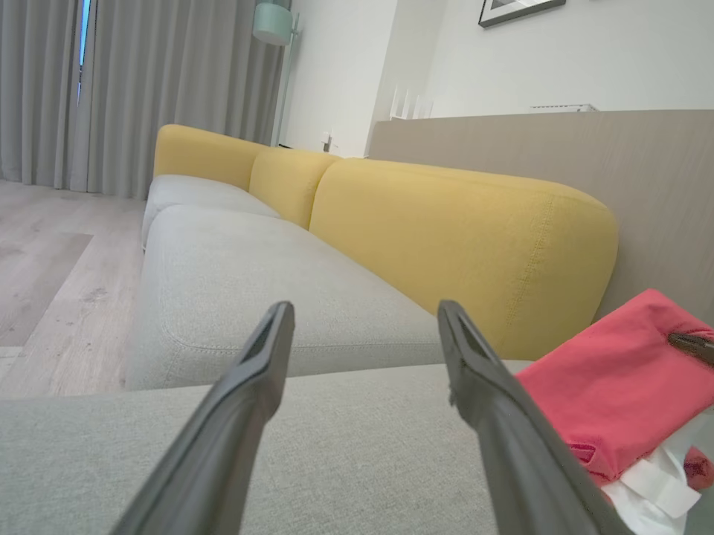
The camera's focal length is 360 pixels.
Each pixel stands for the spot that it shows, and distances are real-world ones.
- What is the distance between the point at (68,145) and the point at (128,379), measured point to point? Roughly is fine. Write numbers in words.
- Three hundred nineteen centimetres
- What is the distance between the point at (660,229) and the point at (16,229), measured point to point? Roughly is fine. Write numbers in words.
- Two hundred forty-eight centimetres
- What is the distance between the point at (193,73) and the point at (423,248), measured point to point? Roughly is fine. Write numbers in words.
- Three hundred six centimetres
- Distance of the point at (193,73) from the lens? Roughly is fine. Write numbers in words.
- Three hundred seven centimetres
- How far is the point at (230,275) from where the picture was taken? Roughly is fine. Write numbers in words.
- Sixty-eight centimetres
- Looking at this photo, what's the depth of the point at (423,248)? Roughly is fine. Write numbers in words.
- Ninety-two centimetres
